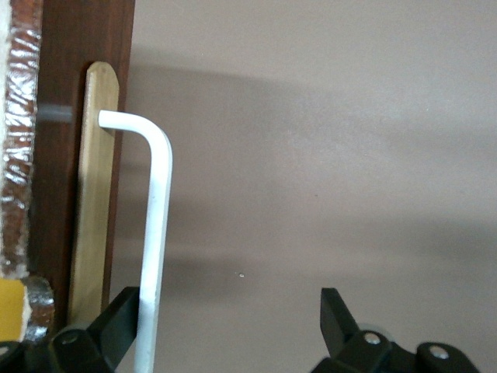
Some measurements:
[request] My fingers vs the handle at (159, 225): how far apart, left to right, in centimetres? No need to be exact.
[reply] left: 3
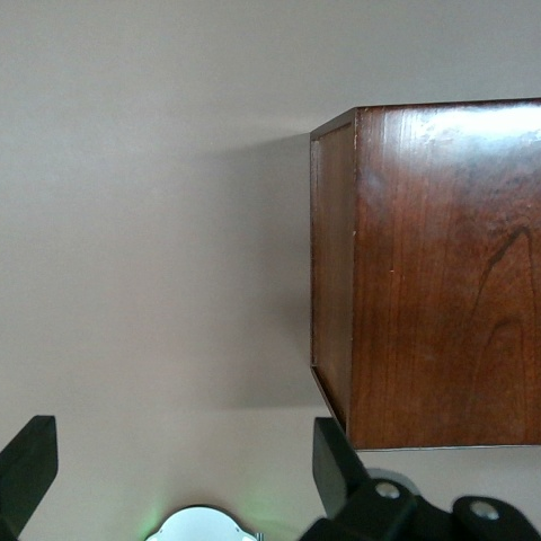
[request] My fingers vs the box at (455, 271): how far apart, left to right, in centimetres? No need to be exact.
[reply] right: 24
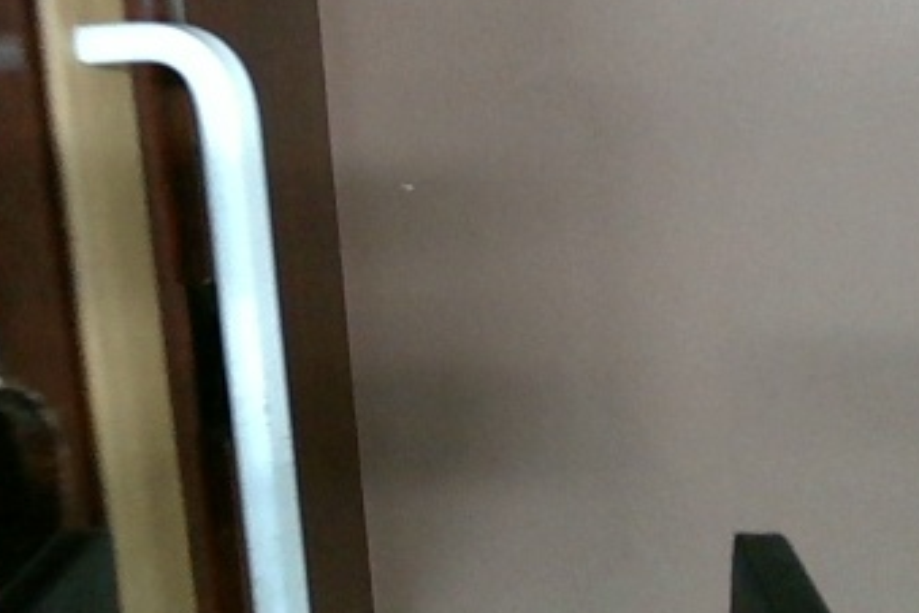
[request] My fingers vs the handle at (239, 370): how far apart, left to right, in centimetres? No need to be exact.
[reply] left: 4
